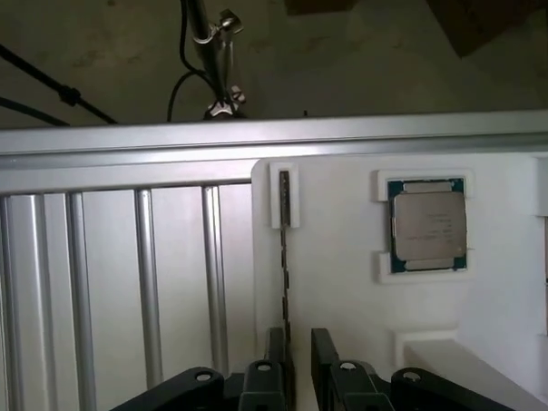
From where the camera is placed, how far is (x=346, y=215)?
0.691ft

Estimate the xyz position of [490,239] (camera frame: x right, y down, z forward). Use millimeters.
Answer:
(132, 21, 217)

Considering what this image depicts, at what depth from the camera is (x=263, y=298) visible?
0.686ft

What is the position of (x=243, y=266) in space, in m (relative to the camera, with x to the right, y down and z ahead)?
(-0.018, 0.037, 0.215)

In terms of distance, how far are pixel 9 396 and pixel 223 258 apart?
0.15 metres

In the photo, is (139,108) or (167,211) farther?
(139,108)

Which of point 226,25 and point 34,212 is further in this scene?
point 226,25

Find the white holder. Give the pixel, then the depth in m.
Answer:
(346, 297), 0.211 m

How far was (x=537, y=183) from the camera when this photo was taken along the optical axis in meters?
0.22

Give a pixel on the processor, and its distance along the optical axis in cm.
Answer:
(427, 224), 20.1 cm

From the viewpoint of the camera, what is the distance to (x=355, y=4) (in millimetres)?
1093

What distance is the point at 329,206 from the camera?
0.21 m

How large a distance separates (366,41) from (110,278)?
1.11m

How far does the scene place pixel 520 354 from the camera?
21.9 cm

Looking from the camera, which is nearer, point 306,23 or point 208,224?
point 208,224

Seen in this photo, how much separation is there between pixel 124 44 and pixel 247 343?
3.559 ft

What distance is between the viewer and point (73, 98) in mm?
715

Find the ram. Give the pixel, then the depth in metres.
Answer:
(284, 247), 0.197 metres

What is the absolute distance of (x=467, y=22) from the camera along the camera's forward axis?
102.9 centimetres

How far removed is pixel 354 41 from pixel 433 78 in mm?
272
